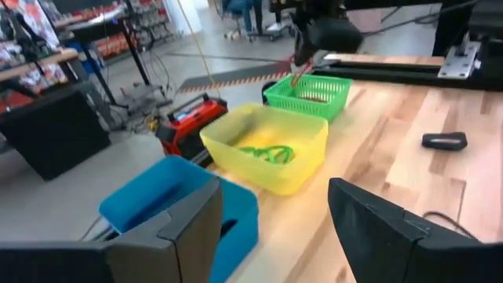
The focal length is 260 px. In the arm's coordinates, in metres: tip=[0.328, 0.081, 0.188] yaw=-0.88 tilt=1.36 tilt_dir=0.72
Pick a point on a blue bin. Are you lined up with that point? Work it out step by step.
Blue bin: at (165, 184)
Spot straight below the gripper: below the image
Gap right in the image ≈ -0.175 m
Gap up in the image ≈ 0.219 m
Image right, in the arm's axes = (cos(yaw), sin(yaw)) = (cos(-0.88), sin(-0.88)) = (0.637, -0.771)
Image up, in the arm's axes = (-sin(yaw), cos(yaw)) = (0.771, 0.637)
Move = gap right · image right + gap up · image up = -0.175 · (0.637, -0.771) + 0.219 · (0.771, 0.637) = (0.057, 0.274) m
Target = tip + move = (0.328, 0.081) + (0.057, 0.274) = (0.385, 0.355) m
Length of the move = √(0.057² + 0.274²) = 0.280 m
Lined up (within 0.02 m)? 0.280 ≥ 0.02, so no
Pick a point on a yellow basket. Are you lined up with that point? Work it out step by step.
Yellow basket: at (257, 126)
Spot straight below the gripper: below the image
Gap right in the image ≈ -0.028 m
Gap up in the image ≈ 0.365 m
Image right, in the arm's axes = (cos(yaw), sin(yaw)) = (cos(-0.88), sin(-0.88)) = (0.637, -0.771)
Image up, in the arm's axes = (-sin(yaw), cos(yaw)) = (0.771, 0.637)
Move = gap right · image right + gap up · image up = -0.028 · (0.637, -0.771) + 0.365 · (0.771, 0.637) = (0.264, 0.254) m
Target = tip + move = (0.328, 0.081) + (0.264, 0.254) = (0.592, 0.335) m
Length of the move = √(0.264² + 0.254²) = 0.366 m
Lined up (within 0.02 m)? 0.366 ≥ 0.02, so no
